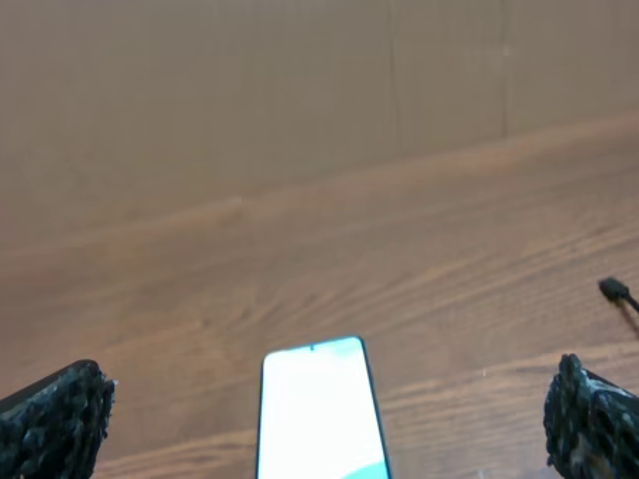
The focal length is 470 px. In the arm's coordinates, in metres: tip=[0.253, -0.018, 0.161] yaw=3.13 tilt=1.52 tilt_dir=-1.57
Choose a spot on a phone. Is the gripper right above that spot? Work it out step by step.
Phone: at (322, 433)
Going straight down, the gripper lands: below the image
Gap right in the image ≈ -0.033 m
Gap up in the image ≈ 0.113 m
Image right, in the arm's axes = (cos(yaw), sin(yaw)) = (cos(3.13), sin(3.13)) = (-1.000, 0.012)
Image up, in the arm's axes = (-sin(yaw), cos(yaw)) = (-0.012, -1.000)
Move = gap right × image right + gap up × image up = -0.033 × (-1.000, 0.012) + 0.113 × (-0.012, -1.000) = (0.032, -0.113) m
Goal = tip + move = (0.253, -0.018) + (0.032, -0.113) = (0.285, -0.131) m
Distance to move = √(0.032² + (-0.113)²) = 0.117 m
Lined up (within 0.02 m)? 0.117 ≥ 0.02, so no
